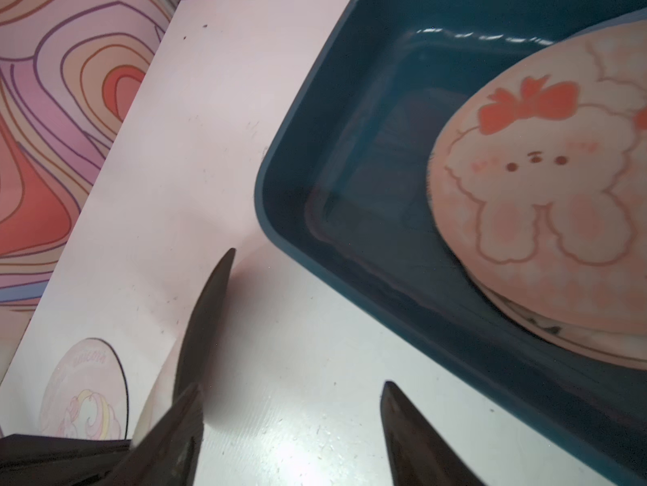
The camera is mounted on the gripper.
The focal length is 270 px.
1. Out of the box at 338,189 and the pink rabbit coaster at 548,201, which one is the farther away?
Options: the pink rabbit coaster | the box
the box
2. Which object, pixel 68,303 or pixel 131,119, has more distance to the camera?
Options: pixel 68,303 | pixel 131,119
pixel 131,119
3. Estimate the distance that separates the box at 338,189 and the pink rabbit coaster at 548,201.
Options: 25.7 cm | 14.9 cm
14.9 cm
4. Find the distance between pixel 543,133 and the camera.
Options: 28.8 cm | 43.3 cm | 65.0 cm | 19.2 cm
19.2 cm
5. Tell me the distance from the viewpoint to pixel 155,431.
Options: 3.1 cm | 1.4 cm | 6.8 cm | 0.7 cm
6.8 cm
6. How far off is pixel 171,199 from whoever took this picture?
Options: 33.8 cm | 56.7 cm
33.8 cm
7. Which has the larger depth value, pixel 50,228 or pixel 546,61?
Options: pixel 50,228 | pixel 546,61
pixel 50,228
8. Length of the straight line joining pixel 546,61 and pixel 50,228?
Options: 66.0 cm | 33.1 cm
66.0 cm
